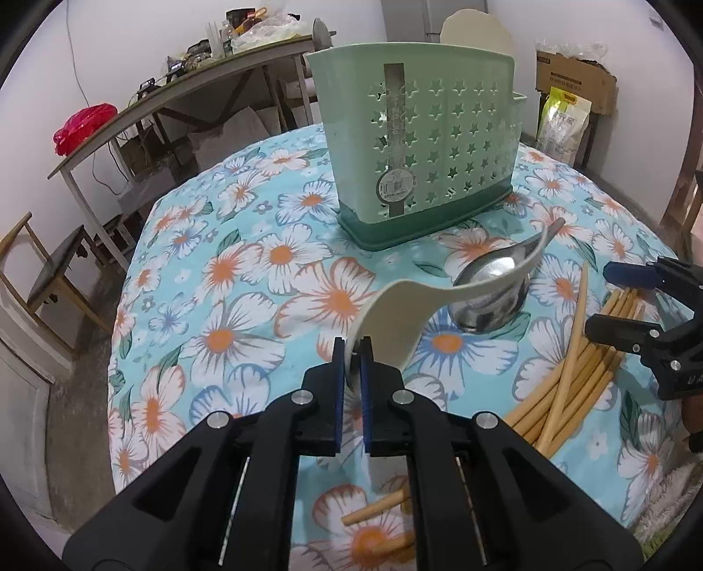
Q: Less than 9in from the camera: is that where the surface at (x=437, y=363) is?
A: yep
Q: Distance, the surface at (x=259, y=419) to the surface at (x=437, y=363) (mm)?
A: Approximately 94mm.
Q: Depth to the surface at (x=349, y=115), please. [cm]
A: 13cm.
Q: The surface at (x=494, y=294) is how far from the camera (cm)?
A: Somewhere near 14cm.
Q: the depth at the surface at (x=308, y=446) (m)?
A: I'd say 0.06m.
